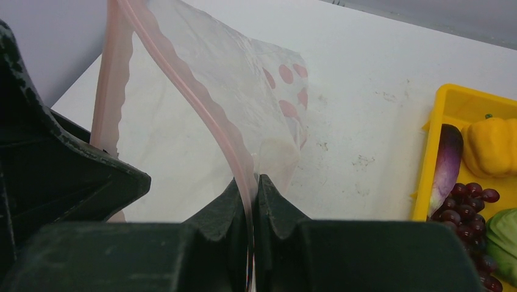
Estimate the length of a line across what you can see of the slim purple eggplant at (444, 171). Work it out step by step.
Actual span ≈ 3.3 cm
Edges: (435, 170), (458, 173)
Span in the image = √((458 − 435)² + (173 − 170)²) = 23 px
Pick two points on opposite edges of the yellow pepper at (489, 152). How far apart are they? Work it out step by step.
Actual span ≈ 8.5 cm
Edges: (489, 118), (489, 177)
Span in the image = 177 − 118 = 59 px
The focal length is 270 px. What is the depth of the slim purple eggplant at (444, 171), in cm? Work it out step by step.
Depth = focal length × actual span ÷ span in the image = 270 × 3.3 ÷ 23 = 38.7 cm
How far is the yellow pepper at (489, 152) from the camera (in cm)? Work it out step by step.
Depth = focal length × actual span ÷ span in the image = 270 × 8.5 ÷ 59 = 38.9 cm
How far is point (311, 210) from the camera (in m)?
0.40
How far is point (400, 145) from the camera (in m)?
0.44
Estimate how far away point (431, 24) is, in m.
0.56
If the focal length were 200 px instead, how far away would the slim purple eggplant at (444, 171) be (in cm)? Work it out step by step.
Depth = focal length × actual span ÷ span in the image = 200 × 3.3 ÷ 23 = 28.7 cm
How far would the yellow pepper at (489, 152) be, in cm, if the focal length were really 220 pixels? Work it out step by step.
Depth = focal length × actual span ÷ span in the image = 220 × 8.5 ÷ 59 = 31.7 cm
